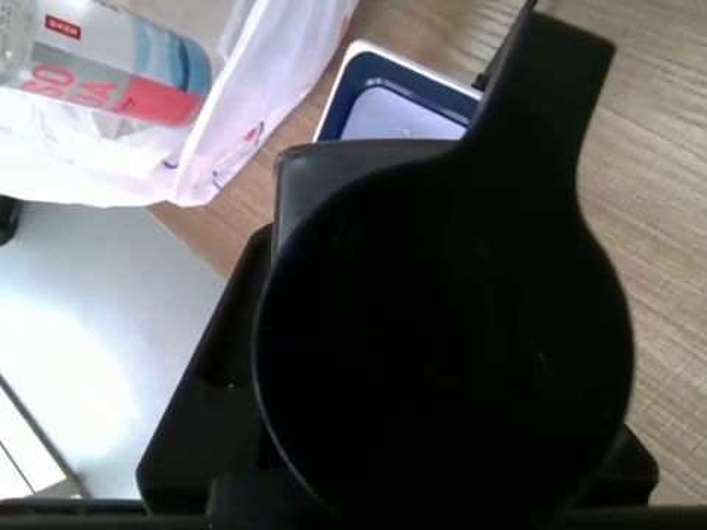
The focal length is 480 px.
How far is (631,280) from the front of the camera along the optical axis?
22.5cm

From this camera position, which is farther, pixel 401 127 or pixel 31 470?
pixel 31 470

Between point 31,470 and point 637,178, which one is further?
point 31,470

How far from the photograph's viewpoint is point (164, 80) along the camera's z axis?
0.835 feet

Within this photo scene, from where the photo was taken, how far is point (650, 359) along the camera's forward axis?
22.4 centimetres

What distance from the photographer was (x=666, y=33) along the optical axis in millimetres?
208

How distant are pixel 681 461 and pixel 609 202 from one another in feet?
0.391

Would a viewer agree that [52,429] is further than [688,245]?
Yes

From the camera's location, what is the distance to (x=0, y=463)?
1651 mm

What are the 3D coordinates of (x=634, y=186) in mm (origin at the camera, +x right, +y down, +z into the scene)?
(123, -35, 219)

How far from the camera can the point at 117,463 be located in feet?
5.151

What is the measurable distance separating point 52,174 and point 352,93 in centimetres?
16.6

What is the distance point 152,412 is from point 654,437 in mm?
1497

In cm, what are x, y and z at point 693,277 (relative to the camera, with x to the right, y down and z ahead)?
(14.4, 0.5, 21.4)

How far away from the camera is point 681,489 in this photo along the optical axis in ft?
0.741

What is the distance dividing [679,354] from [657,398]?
2.3 centimetres

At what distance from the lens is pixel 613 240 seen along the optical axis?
0.742 feet

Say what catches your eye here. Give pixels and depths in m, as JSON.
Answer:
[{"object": "scanner", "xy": [391, 108], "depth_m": 0.255}]
